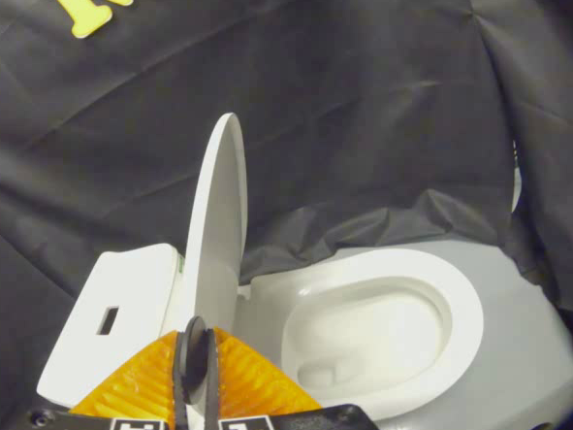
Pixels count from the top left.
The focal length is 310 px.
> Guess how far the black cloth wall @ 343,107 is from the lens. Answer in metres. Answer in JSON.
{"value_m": 0.939}
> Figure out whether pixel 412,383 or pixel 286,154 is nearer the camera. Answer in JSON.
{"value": "pixel 412,383"}
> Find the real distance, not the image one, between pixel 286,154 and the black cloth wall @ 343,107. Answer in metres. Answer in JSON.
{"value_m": 0.265}
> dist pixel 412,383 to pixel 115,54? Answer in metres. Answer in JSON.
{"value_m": 1.077}
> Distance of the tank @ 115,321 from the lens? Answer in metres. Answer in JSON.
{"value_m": 0.381}
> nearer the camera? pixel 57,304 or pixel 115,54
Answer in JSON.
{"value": "pixel 115,54"}
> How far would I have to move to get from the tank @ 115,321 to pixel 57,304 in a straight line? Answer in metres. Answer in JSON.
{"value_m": 1.044}
